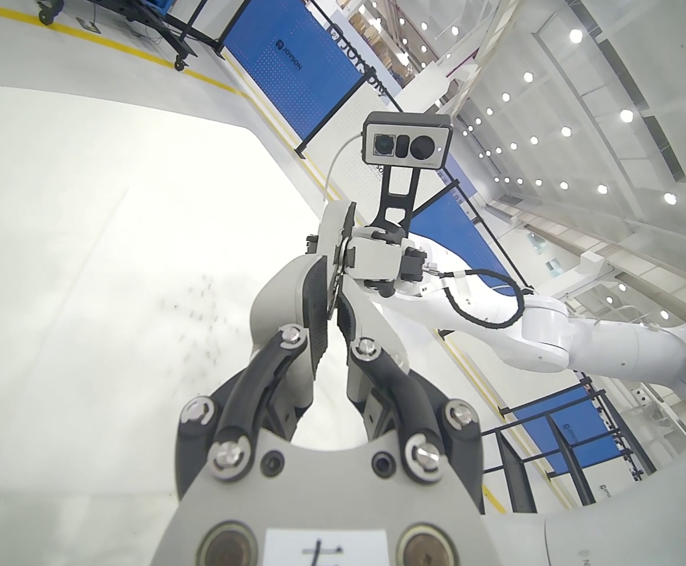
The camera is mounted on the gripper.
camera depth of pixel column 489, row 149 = 5.85 m.
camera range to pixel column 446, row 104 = 5.25 m.
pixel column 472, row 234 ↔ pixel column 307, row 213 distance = 2.62 m.
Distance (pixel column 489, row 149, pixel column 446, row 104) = 1.45 m.
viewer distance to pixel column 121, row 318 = 0.22 m.
